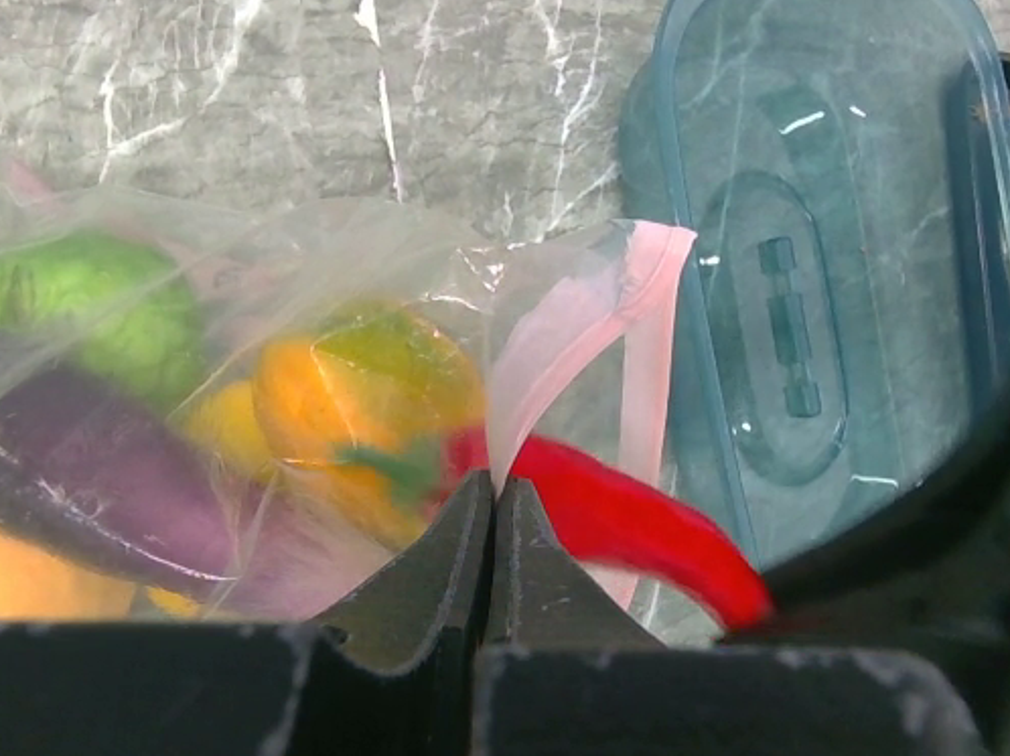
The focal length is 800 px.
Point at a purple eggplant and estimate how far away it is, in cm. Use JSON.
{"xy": [51, 465], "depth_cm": 21.1}
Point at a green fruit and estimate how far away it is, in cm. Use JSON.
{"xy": [71, 303], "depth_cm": 26.7}
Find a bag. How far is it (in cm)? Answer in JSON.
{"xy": [297, 254], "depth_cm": 32.5}
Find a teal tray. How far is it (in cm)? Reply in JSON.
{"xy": [844, 213], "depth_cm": 48.8}
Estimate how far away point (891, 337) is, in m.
0.508
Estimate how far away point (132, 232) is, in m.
0.296
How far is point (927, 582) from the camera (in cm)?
18.8
